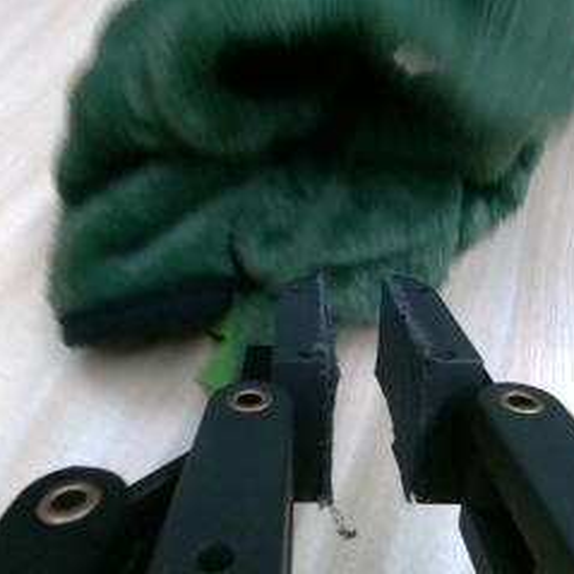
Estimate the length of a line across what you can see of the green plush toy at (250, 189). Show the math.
True span ≈ 14.7 cm
Opposite edges: (58, 189), (524, 189)
Apparent span = 524 - 58 = 466 px
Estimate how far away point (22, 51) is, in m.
0.25
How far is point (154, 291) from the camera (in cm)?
14.4
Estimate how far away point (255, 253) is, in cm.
14.6
